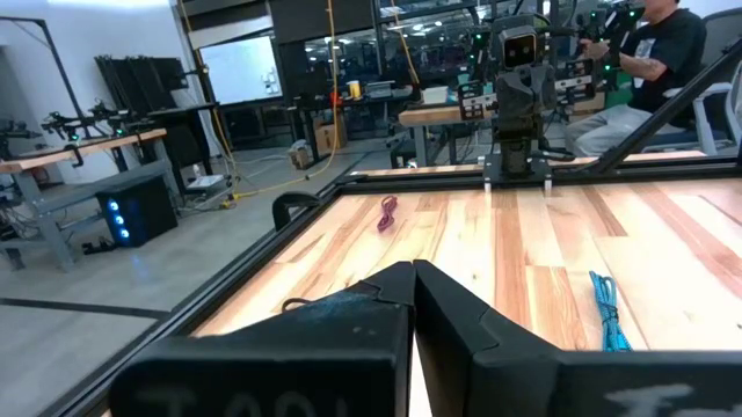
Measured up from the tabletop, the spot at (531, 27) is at 27 cm.
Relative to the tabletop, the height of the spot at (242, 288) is 0 cm.
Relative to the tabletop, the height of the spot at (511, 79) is 21 cm.
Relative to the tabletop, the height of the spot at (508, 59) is 23 cm.
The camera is 25 cm above the tabletop.
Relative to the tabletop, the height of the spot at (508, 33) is 27 cm.
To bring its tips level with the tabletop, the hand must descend 19 cm.
